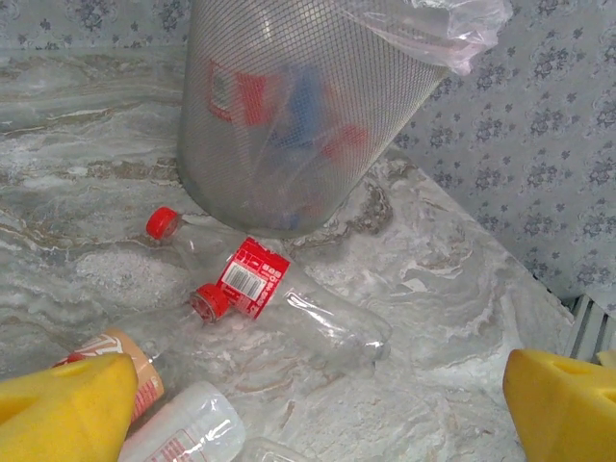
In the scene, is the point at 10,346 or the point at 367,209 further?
the point at 367,209

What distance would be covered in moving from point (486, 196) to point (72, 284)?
654mm

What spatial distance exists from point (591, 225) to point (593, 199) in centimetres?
4.3

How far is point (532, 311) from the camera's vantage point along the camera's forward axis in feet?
1.791

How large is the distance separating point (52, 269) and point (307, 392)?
9.53 inches

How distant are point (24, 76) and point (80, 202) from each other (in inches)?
7.69

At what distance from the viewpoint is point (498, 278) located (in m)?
0.562

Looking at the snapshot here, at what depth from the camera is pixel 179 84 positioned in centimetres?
53.5

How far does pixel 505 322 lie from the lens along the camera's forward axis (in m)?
0.506

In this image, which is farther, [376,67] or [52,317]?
[52,317]

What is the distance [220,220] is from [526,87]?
0.523 metres

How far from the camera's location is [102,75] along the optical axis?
0.481m

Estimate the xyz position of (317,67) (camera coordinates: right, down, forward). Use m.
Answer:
(0.003, -0.110, 0.253)

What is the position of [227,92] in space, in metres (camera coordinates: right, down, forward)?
(-0.067, -0.109, 0.294)

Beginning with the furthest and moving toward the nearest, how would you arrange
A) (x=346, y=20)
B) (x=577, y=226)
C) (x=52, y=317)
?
(x=577, y=226) > (x=52, y=317) > (x=346, y=20)

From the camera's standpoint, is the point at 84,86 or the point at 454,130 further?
the point at 454,130

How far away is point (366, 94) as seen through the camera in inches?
10.76

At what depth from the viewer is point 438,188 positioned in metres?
0.651

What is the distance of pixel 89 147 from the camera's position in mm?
403

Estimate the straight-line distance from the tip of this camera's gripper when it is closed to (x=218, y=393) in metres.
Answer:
0.183

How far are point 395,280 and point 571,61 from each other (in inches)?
16.63

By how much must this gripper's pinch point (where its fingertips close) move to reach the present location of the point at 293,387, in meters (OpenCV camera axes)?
(-0.019, 0.103, 0.242)

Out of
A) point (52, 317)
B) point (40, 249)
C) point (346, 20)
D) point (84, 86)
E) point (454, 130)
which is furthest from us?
point (454, 130)

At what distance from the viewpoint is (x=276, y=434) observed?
0.305 meters

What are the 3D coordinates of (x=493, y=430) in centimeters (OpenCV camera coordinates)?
(18.9, 20.9, 39.2)

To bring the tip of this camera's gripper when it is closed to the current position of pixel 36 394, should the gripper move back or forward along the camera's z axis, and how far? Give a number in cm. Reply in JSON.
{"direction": "back", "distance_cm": 2.2}

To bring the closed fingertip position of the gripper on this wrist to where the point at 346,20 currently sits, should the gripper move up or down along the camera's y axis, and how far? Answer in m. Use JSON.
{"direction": "up", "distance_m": 0.162}
